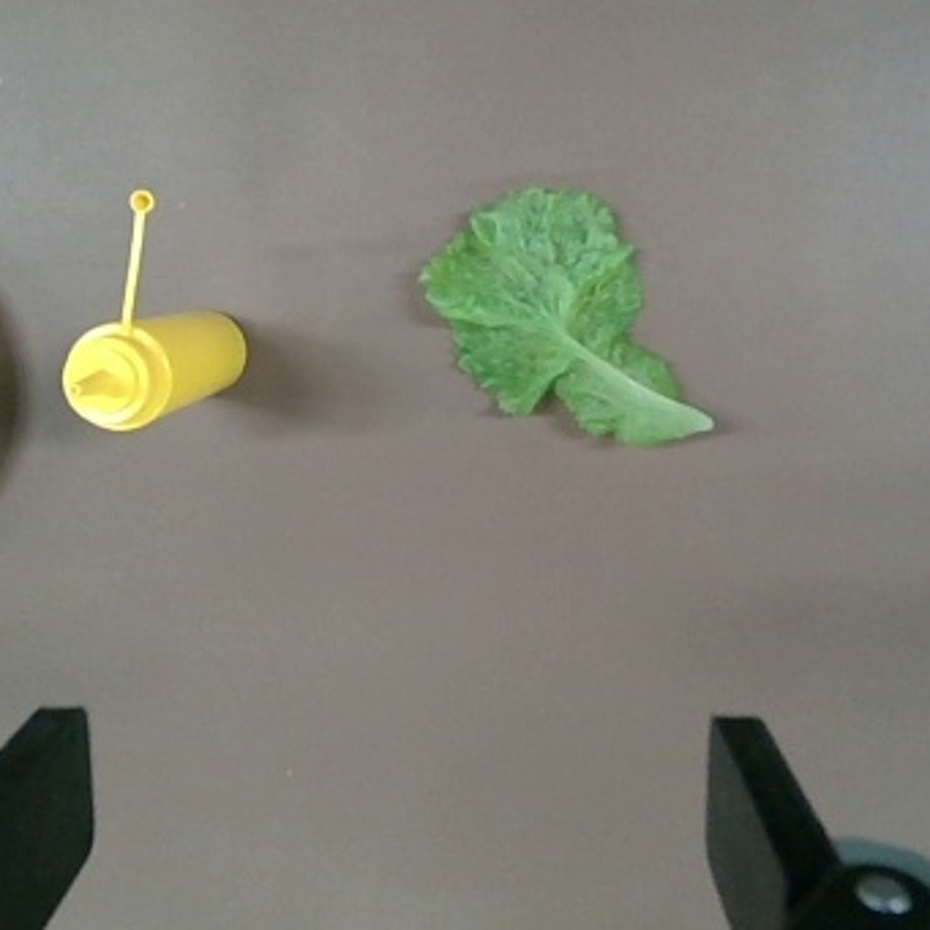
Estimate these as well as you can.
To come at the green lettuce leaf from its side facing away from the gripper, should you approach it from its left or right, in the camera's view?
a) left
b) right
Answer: b
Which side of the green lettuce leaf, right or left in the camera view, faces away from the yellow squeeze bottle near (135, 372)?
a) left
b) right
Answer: b
